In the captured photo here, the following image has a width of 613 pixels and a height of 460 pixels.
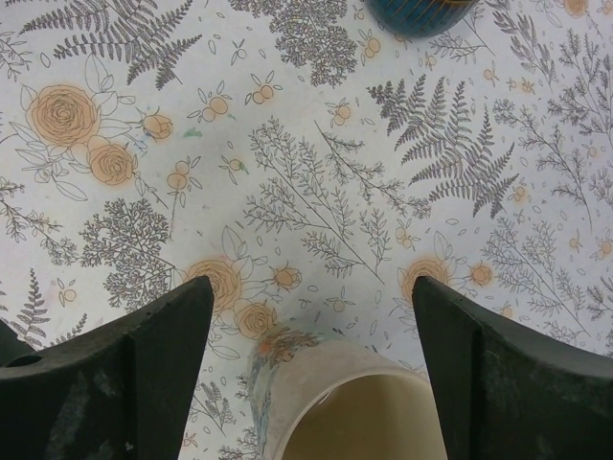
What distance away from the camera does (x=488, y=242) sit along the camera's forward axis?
35.8 centimetres

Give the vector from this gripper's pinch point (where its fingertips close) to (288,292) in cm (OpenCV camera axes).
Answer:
(-1.5, 2.7, 16.2)

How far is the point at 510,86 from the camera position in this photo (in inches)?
14.25

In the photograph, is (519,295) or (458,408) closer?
(458,408)

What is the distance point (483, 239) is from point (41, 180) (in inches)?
13.29

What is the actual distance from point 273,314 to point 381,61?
214 millimetres

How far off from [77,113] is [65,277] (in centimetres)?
10.7

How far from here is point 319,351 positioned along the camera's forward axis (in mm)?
220

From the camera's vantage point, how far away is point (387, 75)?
12.97 inches

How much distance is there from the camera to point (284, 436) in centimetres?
17.0

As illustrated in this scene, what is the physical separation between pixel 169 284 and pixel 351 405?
0.155 metres

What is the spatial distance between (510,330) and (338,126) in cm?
25.0

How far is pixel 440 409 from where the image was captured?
0.120 meters

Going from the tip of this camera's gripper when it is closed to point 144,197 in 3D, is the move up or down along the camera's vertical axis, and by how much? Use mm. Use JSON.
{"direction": "up", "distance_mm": 42}

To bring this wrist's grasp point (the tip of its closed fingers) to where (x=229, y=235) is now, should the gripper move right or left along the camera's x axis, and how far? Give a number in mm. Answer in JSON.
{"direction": "left", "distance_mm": 57}

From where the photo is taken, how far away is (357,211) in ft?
1.065

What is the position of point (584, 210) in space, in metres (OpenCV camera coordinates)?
(0.265, -0.019, 0.387)

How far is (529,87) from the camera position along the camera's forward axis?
367 millimetres

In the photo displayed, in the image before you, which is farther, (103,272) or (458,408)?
(103,272)

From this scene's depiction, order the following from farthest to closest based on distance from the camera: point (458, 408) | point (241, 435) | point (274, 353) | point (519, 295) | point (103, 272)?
point (519, 295) → point (241, 435) → point (103, 272) → point (274, 353) → point (458, 408)

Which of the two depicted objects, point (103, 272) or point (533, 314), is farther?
point (533, 314)

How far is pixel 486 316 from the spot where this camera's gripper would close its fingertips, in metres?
0.064

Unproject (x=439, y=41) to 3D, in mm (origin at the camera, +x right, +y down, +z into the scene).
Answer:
(110, -156, 342)

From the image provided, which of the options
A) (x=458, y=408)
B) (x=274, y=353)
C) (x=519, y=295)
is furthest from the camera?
(x=519, y=295)

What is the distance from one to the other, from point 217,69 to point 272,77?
0.039 meters

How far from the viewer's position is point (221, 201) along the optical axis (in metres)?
0.297

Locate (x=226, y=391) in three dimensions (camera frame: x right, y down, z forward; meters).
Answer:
(-0.058, 0.117, 0.300)
